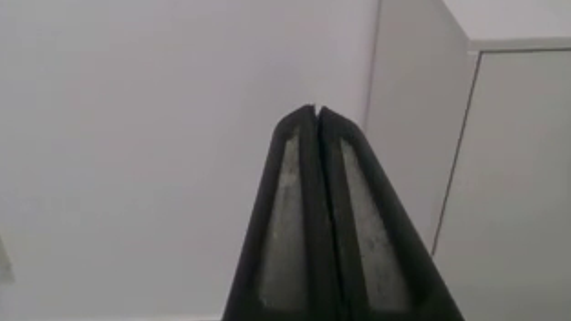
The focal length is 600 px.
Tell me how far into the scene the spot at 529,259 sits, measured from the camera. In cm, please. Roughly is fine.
I'd say 57 centimetres.
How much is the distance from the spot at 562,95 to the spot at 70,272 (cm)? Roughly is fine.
It comes to 76 centimetres.
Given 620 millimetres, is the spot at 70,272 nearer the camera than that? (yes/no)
no
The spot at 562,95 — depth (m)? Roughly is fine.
0.45 metres from the camera.
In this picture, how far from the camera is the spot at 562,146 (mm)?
478 millimetres or so.
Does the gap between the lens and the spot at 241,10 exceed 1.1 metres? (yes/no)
no
